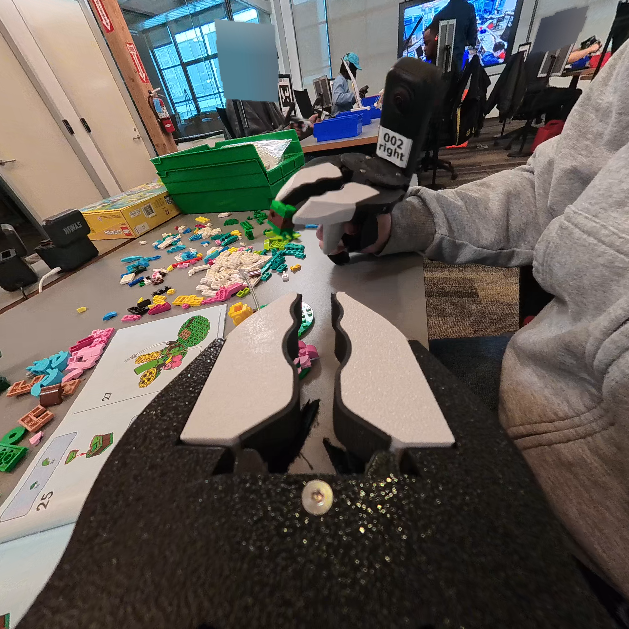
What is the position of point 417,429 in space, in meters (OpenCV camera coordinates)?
(0.026, 0.029, 0.066)

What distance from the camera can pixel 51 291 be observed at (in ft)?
1.387

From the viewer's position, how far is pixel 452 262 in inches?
12.94

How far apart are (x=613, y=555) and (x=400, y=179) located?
0.302 m

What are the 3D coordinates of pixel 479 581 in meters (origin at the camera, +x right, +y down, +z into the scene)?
(0.025, 0.041, 0.040)

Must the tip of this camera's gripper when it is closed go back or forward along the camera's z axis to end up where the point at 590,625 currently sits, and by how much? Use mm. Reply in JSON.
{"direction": "back", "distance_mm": 104}

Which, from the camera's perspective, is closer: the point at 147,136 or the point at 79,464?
the point at 79,464

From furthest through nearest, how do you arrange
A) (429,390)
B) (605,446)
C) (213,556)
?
(605,446)
(429,390)
(213,556)

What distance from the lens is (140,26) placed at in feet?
13.885

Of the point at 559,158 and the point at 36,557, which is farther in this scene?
the point at 559,158

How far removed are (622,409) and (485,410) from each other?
0.109 metres

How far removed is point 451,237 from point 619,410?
0.750ft

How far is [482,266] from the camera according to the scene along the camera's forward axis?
5.097 feet

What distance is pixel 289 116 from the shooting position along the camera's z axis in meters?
1.910

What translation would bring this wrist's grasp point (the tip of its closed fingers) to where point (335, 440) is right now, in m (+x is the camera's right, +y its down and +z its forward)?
(0.013, 0.089, 0.024)

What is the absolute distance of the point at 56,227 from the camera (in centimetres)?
43.8

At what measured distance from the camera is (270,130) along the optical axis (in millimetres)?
1667

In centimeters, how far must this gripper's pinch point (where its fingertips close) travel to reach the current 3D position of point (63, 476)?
20.2

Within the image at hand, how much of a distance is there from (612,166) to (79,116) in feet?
17.010

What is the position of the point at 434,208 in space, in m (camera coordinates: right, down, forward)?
(0.137, -0.121, 0.303)

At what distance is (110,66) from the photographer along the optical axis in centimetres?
376.9

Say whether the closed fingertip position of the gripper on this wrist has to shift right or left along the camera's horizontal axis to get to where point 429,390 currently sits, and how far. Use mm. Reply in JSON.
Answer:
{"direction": "right", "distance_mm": 33}

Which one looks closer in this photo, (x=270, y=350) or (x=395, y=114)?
(x=270, y=350)

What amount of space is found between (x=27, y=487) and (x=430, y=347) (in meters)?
0.419

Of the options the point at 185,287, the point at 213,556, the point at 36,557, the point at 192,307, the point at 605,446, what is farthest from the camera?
the point at 185,287

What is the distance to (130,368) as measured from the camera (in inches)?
9.83

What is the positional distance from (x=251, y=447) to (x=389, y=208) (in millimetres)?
239
